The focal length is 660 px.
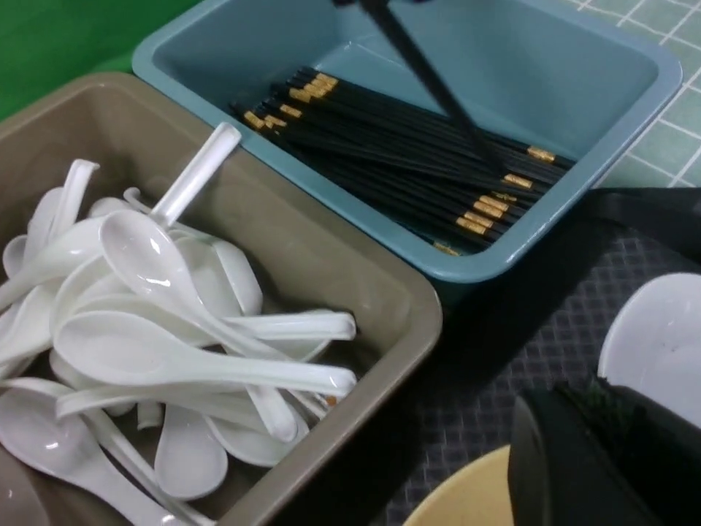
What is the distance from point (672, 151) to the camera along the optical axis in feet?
1.680

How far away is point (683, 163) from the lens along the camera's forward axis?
0.504m

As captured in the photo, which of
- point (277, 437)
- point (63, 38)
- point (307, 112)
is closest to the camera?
point (277, 437)

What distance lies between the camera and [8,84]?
1.371 feet

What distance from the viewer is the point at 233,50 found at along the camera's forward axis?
0.502 meters

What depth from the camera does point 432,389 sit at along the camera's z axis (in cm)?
39.6

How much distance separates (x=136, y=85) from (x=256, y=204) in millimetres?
126

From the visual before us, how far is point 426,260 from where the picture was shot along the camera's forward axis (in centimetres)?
34.7

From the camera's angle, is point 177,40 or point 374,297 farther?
point 177,40

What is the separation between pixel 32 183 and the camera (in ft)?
1.424

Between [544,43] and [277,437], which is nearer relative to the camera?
[277,437]

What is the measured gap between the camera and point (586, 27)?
45.1 centimetres

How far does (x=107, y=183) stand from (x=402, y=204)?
210 millimetres

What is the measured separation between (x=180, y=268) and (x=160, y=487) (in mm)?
119

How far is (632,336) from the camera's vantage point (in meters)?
0.397

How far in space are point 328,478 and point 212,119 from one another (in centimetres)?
23.1

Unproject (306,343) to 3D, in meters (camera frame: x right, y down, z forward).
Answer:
(-0.025, 0.045, 0.368)

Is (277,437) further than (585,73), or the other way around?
(585,73)

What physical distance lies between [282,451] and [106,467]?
9.8cm

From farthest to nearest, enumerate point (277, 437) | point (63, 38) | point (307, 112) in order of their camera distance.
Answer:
1. point (307, 112)
2. point (63, 38)
3. point (277, 437)

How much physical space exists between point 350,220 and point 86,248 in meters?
0.153

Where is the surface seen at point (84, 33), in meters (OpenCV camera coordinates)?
(-0.178, -0.153, 0.437)

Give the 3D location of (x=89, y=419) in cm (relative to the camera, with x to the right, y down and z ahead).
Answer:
(-14.3, 8.6, 35.5)
